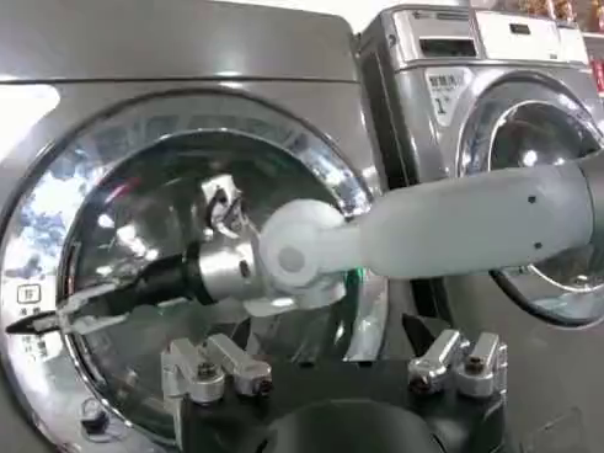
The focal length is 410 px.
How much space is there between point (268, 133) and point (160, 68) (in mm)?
186

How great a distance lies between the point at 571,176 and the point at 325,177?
403mm

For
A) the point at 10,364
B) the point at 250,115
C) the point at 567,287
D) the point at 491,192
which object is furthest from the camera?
the point at 567,287

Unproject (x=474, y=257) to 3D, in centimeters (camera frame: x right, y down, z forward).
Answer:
(14.2, 2.6, 33.1)

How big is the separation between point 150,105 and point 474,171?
1.931 ft

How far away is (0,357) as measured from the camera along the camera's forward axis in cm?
47.5

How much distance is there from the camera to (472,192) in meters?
0.328

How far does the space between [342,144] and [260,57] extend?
0.205 m

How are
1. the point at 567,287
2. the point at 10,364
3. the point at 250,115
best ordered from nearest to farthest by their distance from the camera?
the point at 10,364 < the point at 250,115 < the point at 567,287

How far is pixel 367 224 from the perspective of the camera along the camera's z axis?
14.39 inches

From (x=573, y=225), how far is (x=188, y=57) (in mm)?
568

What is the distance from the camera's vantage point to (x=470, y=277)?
2.526 ft

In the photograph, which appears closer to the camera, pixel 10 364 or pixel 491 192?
pixel 491 192

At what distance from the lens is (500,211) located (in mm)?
320

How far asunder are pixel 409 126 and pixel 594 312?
1.992ft

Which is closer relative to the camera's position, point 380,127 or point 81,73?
point 81,73

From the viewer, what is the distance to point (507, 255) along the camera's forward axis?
324 millimetres

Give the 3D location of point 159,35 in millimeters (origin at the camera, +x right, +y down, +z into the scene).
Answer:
(-217, -291, 619)

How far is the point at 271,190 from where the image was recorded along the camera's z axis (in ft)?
2.234

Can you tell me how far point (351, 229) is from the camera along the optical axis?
14.78 inches

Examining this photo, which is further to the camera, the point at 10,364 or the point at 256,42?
the point at 256,42

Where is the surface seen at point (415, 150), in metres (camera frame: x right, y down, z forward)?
(0.215, -0.143, 0.764)

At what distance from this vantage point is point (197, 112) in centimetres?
61.0
